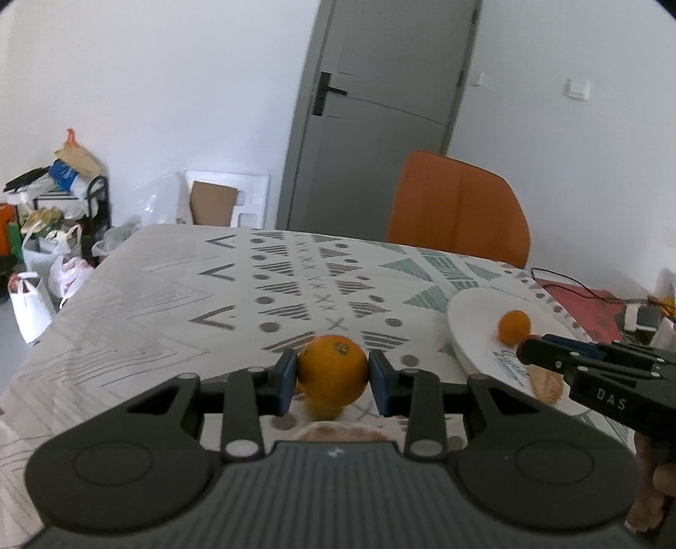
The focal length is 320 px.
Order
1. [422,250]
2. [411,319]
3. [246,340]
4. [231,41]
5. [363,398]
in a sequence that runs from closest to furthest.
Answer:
[363,398]
[246,340]
[411,319]
[422,250]
[231,41]

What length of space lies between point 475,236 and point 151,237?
2.619 ft

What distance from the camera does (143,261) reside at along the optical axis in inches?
13.18

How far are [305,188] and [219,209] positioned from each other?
1.560 ft

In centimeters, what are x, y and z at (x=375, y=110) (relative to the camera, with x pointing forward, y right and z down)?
(147.4, 21.1, -90.5)

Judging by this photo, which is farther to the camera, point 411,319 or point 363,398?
point 411,319

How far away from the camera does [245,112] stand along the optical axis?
137.1 centimetres

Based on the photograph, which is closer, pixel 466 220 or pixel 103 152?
pixel 466 220

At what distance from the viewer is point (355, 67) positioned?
133.3 cm

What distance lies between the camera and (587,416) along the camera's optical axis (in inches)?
9.67

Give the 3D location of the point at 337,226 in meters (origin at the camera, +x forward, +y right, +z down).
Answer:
(1.766, 0.014, -0.316)

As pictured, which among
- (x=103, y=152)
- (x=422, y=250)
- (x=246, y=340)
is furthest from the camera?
(x=103, y=152)

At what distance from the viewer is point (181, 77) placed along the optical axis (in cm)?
119.3

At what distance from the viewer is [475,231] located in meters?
0.827

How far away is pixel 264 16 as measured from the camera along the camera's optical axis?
43.60 inches

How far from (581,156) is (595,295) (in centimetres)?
56.9

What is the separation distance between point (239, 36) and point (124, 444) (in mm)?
1714

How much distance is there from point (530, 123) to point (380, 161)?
841 mm

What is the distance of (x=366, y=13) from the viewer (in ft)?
3.837

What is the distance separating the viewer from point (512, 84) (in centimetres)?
108.9

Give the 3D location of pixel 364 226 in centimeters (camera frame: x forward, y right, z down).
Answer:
(179.5, 16.8, -32.5)

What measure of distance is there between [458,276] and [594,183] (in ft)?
2.694

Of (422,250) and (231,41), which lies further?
(231,41)
